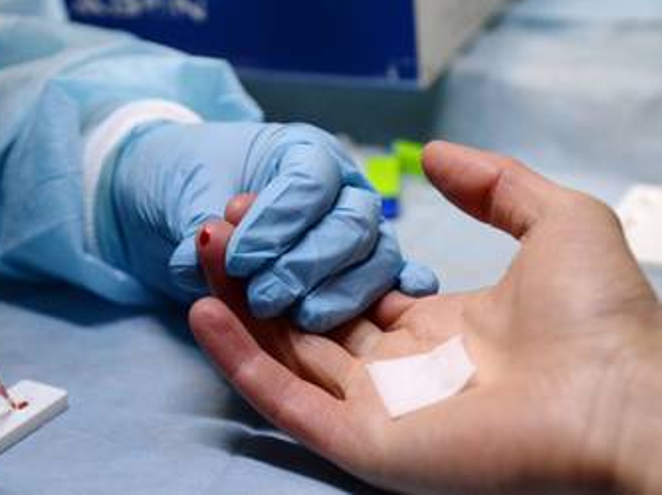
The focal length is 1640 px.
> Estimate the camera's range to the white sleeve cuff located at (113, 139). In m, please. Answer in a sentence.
Relative to the camera, the white sleeve cuff located at (113, 139) sits at a depth of 0.674m.
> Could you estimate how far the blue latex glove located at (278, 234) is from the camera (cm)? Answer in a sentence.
The blue latex glove located at (278, 234) lies at roughly 55.3cm from the camera.
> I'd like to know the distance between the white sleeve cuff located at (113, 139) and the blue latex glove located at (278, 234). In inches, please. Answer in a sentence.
Measured in 3D, the distance from the white sleeve cuff located at (113, 139) to the blue latex glove located at (278, 234) is 5.6in.
